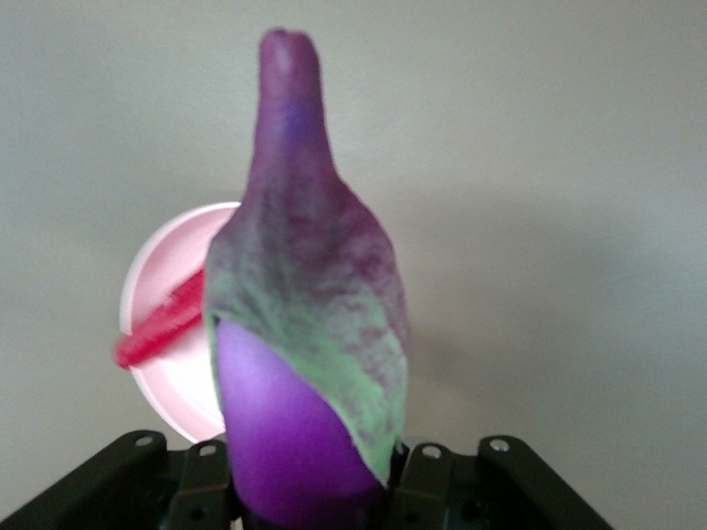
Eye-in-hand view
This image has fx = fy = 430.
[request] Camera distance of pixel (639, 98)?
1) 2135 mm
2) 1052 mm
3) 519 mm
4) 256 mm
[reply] 4
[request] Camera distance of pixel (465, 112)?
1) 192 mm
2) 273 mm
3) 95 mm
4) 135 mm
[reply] 2
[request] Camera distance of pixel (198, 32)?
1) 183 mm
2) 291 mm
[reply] 2
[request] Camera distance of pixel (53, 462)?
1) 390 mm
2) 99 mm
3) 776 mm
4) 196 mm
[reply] 1
